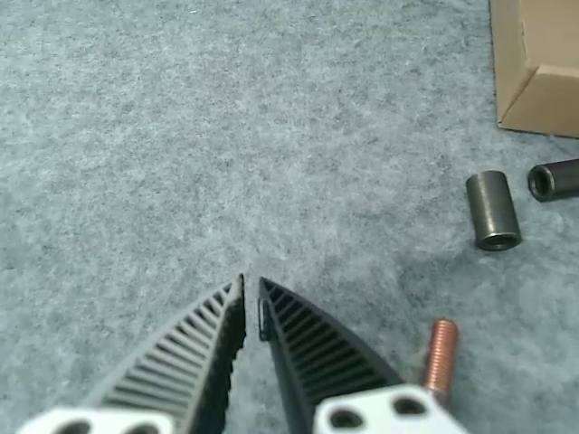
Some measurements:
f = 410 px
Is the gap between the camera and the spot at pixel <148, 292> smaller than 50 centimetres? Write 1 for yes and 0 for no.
1
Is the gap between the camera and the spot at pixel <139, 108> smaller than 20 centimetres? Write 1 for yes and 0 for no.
0
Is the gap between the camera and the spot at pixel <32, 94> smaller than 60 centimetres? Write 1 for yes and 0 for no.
1
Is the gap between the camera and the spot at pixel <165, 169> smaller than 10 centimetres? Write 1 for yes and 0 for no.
0
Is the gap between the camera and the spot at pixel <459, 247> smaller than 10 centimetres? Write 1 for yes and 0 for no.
0
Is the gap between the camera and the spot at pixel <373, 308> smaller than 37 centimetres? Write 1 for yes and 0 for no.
1
